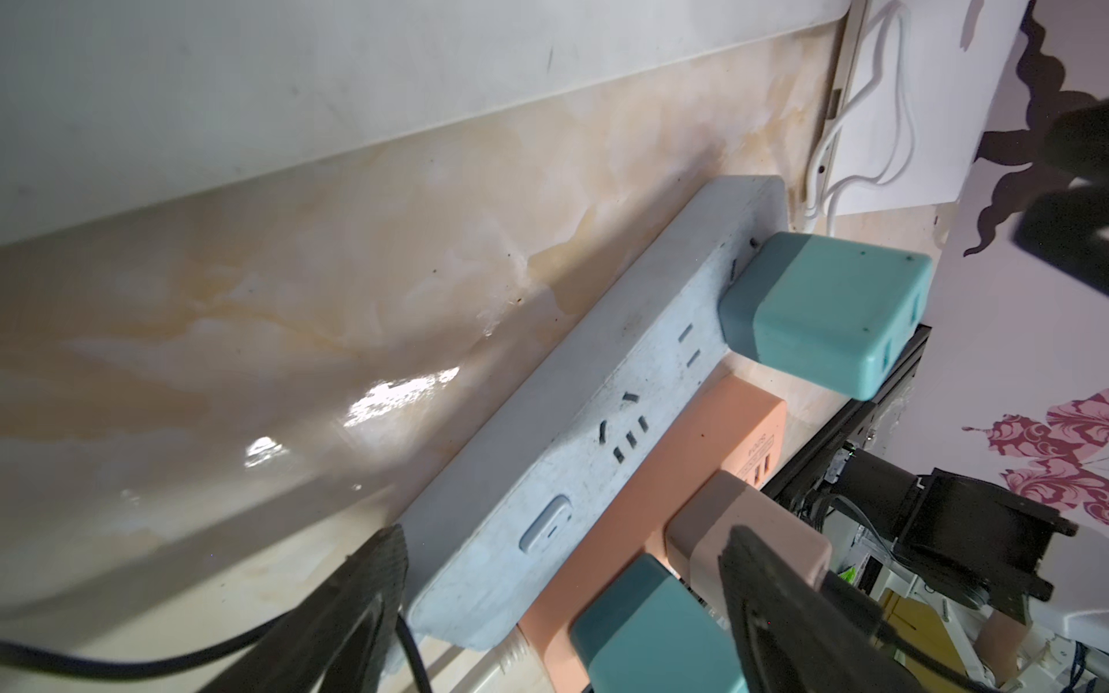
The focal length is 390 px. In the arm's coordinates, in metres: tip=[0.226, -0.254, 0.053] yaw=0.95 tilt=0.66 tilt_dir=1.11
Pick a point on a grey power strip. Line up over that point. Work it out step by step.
Grey power strip: at (587, 432)
Where the gripper would land: (524, 513)
Error right in the image ≈ 0.022 m
Error up in the image ≈ 0.016 m
Image right, in the arm's axes = (cos(yaw), sin(yaw)) = (cos(0.95), sin(0.95)) = (0.582, 0.813)
Image up, in the arm's axes = (-sin(yaw), cos(yaw)) = (-0.813, 0.582)
Move = error right × image right + error up × image up = 0.022 × (0.582, 0.813) + 0.016 × (-0.813, 0.582) = (0.000, 0.027) m
Target = tip + move = (0.226, -0.254) + (0.000, 0.027) = (0.226, -0.227) m
Distance to move = √(0.000² + 0.027²) = 0.027 m
Already lined up (within 0.02 m)? 0.027 ≥ 0.02, so no
